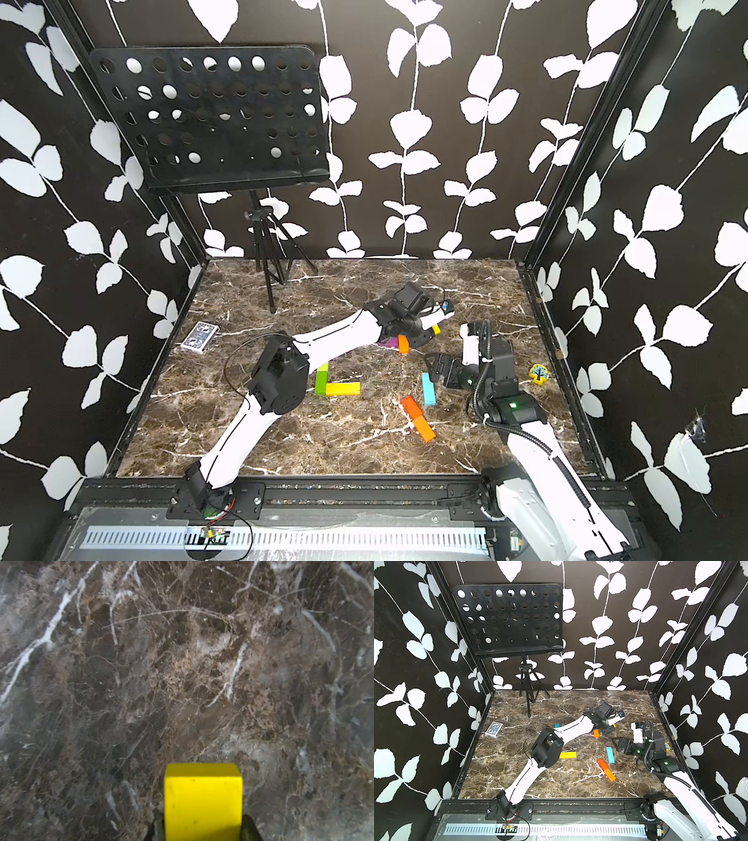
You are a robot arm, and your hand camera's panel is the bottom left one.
### Where is the held yellow block near x=203, y=789 relative to my fingertips, in my own frame?
2 mm to the right, 24 mm up, 3 mm back

